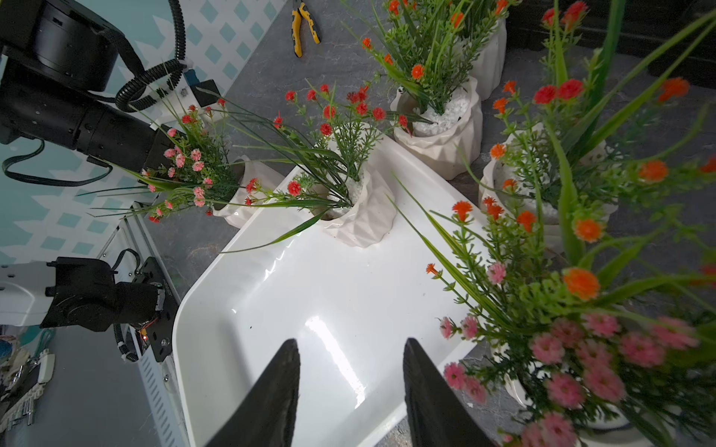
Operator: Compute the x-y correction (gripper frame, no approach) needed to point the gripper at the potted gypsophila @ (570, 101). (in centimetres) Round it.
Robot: right: 10 centimetres; up: 8 centimetres
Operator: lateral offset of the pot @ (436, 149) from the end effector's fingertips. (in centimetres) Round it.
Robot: right: 8 centimetres
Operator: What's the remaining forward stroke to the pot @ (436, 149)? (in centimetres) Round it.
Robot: approximately 18 centimetres
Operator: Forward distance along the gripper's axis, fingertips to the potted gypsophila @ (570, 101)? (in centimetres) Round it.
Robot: approximately 7 centimetres
